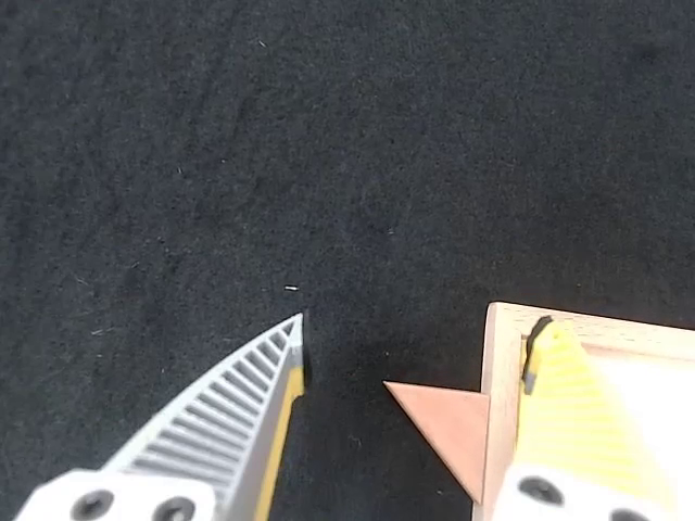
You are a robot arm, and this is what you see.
(1) Let me know the depth of pixel (x=507, y=444).
Solution: It's 6 inches away.
(2) Let me know the depth of pixel (x=188, y=344).
Solution: It's 6 inches away.
(3) Let me know the depth of pixel (x=673, y=220).
Solution: It's 8 inches away.
(4) Let me know the depth of pixel (x=682, y=114).
Solution: It's 8 inches away.
(5) Let me know the depth of pixel (x=649, y=48).
Solution: It's 8 inches away.
(6) Let me know the depth of pixel (x=150, y=29).
Solution: It's 7 inches away.
(7) Depth estimate for pixel (x=16, y=37), please.
Solution: That's 7 inches.
